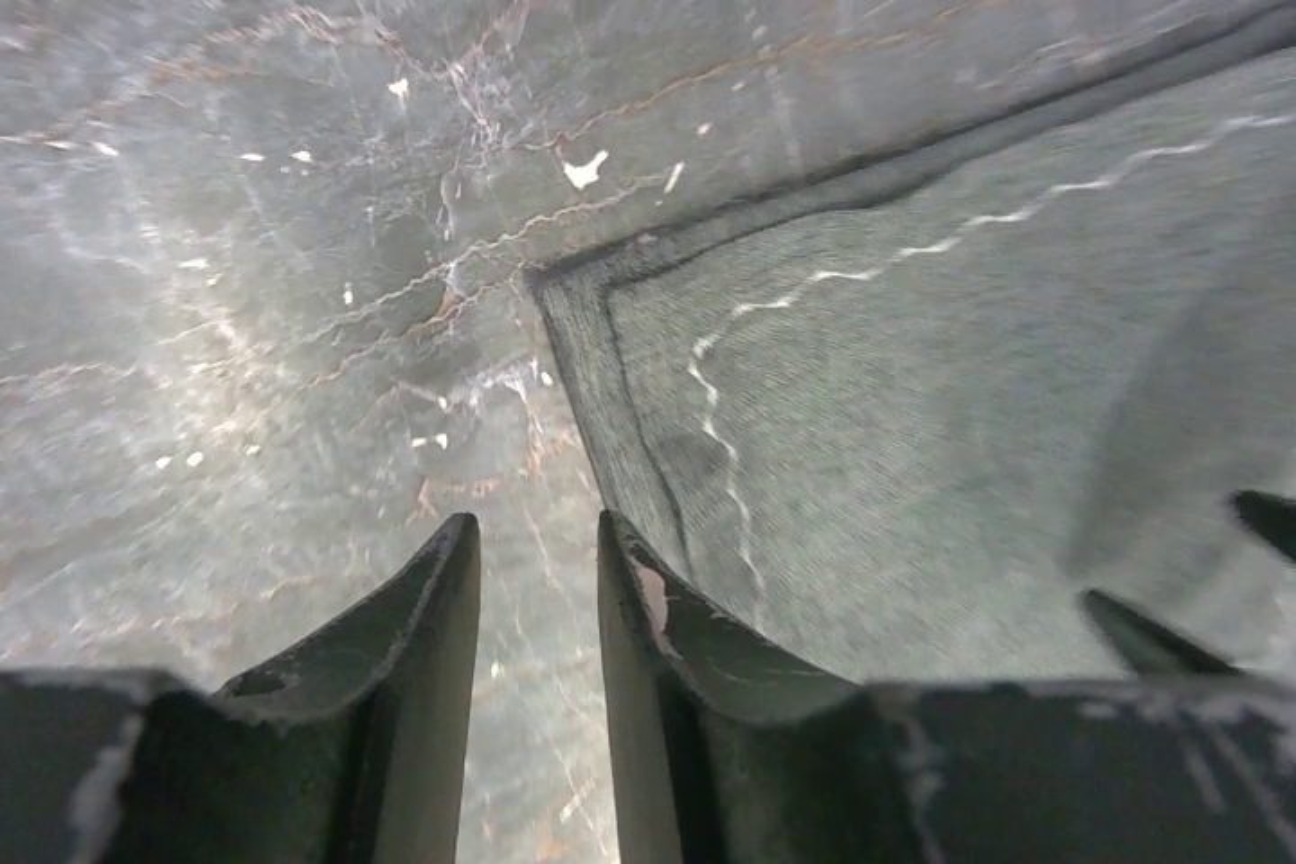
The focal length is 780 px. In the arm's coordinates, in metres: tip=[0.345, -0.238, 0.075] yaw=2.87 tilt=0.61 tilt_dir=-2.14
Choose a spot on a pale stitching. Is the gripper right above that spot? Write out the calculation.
Pale stitching: at (1235, 125)
Going straight down, the gripper lands at: (491, 439)
Error right in the picture ≈ 0.212 m
Error up in the picture ≈ 0.079 m
Picture right, in the arm's axes = (cos(yaw), sin(yaw)) = (cos(2.87), sin(2.87)) = (-0.963, 0.268)
Picture up, in the arm's axes = (-sin(yaw), cos(yaw)) = (-0.268, -0.963)
Move = error right * picture right + error up * picture up = 0.212 * (-0.963, 0.268) + 0.079 * (-0.268, -0.963) = (-0.225, -0.019) m
Target = tip + move = (0.345, -0.238) + (-0.225, -0.019) = (0.120, -0.257) m
Distance to move = sqrt((-0.225)^2 + (-0.019)^2) = 0.226 m
Lined up (within 0.02 m)? 0.226 >= 0.02, so no
